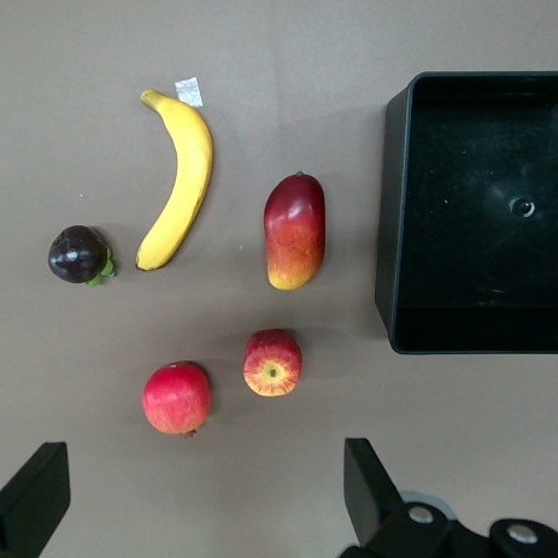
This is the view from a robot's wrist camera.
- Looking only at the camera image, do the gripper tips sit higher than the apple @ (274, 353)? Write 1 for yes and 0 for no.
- 0.
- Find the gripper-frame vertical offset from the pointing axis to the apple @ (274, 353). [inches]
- For the arm to point straight at the apple @ (274, 353), its up/down shift in the gripper's own frame is 2.0 in down.
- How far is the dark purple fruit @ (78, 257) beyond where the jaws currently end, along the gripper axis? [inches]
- 13.0 in.
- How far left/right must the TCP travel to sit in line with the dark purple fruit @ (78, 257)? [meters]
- That's 0.158 m to the left.
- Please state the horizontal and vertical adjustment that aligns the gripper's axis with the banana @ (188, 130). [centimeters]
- Move 4.1 cm to the left and 17.8 cm up.
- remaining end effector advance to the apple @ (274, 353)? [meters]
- Around 0.324 m forward.
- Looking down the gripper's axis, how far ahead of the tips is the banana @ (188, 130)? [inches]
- It's 12.6 in.
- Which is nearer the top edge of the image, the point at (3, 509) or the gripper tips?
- The gripper tips are closer to the top edge than the point at (3, 509).
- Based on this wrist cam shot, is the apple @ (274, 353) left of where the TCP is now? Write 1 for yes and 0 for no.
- 0
